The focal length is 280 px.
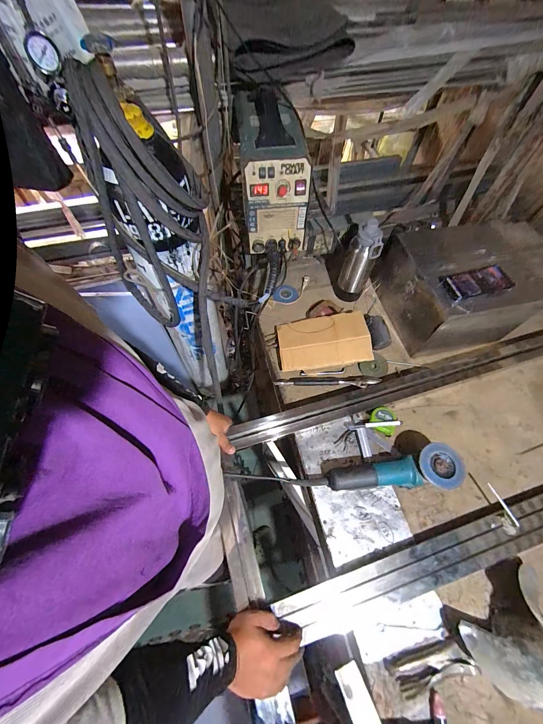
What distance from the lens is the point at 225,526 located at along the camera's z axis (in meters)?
0.58

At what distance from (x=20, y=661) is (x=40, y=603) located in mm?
23

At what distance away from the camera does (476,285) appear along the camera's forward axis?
69.0 cm

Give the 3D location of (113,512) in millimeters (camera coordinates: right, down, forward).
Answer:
(-115, 110, 197)

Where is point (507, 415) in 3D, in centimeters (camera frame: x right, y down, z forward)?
(65.0, 14.8, 76.1)

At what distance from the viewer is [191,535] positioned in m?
0.28

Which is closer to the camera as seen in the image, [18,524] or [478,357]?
[18,524]

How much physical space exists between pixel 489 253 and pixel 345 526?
31.55 inches

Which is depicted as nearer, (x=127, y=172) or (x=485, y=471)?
(x=127, y=172)

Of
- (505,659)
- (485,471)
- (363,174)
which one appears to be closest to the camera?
(505,659)

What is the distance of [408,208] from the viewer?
1589 mm

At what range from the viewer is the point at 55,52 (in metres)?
0.49

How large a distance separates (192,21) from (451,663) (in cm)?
138.4

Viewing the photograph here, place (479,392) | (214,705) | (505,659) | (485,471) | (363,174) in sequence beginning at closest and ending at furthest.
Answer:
(505,659) → (485,471) → (479,392) → (214,705) → (363,174)

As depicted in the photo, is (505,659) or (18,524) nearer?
(18,524)

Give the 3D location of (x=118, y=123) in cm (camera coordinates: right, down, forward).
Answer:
(-29.6, -46.0, 54.9)

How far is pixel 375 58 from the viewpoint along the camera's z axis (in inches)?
32.90

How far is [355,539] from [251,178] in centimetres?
84.0

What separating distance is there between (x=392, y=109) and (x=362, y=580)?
1.48 m

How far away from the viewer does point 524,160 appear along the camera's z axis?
1.23m

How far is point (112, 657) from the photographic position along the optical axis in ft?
0.71

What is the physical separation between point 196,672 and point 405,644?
421 millimetres

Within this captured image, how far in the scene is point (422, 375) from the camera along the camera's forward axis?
77.2 centimetres
